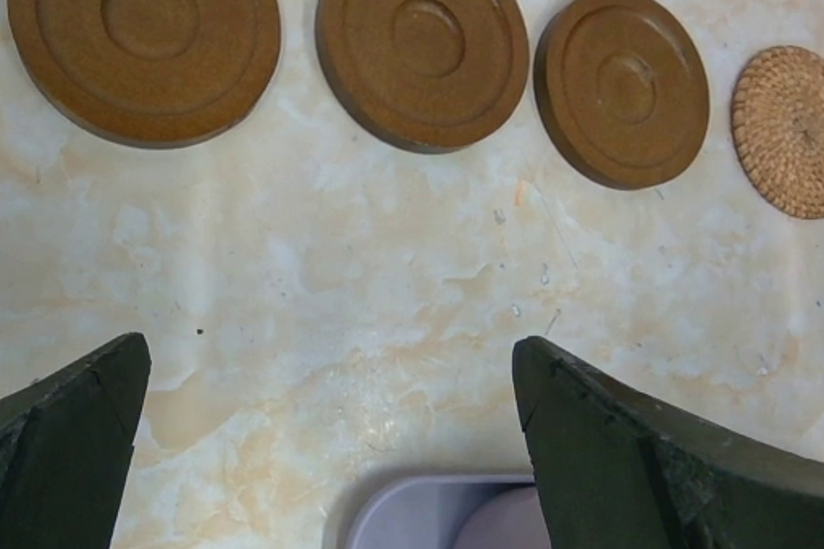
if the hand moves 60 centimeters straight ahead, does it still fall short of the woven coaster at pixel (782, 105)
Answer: No.
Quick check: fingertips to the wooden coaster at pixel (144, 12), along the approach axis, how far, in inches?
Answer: Roughly 6.7 inches.
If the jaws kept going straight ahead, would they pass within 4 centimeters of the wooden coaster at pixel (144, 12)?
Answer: No.
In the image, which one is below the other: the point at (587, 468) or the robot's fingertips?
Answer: The point at (587, 468).
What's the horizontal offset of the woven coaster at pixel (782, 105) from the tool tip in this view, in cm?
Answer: Right 27.1 centimeters.
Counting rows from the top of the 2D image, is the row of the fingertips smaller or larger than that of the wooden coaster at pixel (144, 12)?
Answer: Larger.
